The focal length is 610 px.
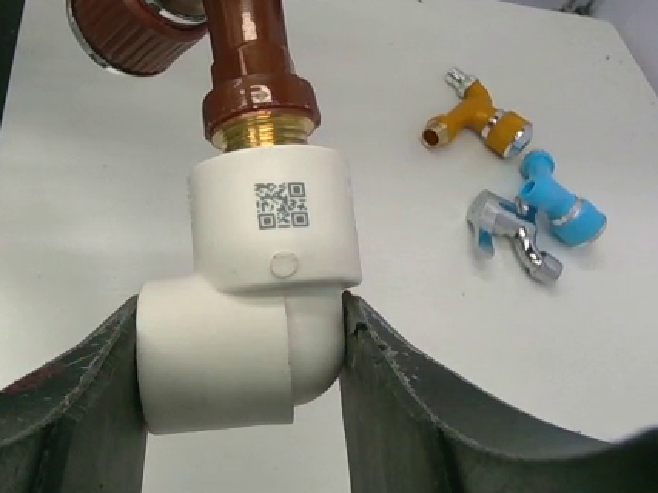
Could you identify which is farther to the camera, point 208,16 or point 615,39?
point 615,39

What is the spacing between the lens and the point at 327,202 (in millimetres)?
128

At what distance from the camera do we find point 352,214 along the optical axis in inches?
5.32

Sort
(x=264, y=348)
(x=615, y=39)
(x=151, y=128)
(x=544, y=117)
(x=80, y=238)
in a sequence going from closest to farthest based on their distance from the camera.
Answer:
(x=264, y=348) < (x=80, y=238) < (x=151, y=128) < (x=544, y=117) < (x=615, y=39)

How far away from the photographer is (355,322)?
125 millimetres

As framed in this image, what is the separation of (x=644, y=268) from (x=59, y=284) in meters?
0.494

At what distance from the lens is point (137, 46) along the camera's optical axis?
16.9 cm

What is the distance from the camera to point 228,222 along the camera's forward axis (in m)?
0.125

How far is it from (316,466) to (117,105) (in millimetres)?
310

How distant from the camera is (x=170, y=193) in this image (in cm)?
43.9

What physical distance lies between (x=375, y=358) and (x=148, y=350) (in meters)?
0.047

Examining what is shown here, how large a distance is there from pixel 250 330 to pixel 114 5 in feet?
0.331

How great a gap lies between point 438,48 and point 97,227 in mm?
422

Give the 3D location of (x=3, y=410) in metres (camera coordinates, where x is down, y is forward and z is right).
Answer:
(0.022, 0.076, -0.043)

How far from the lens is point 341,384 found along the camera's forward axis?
0.139 m

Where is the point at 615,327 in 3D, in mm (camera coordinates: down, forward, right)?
(65, 517, 232)

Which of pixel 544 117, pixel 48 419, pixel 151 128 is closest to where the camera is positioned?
pixel 48 419

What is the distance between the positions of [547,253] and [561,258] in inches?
1.59

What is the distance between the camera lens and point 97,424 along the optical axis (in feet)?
0.277

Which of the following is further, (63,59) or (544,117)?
(544,117)

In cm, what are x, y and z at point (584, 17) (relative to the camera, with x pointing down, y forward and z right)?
(-29.5, 79.9, 32.7)

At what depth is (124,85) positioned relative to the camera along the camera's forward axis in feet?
1.576

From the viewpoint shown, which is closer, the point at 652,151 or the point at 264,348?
the point at 264,348
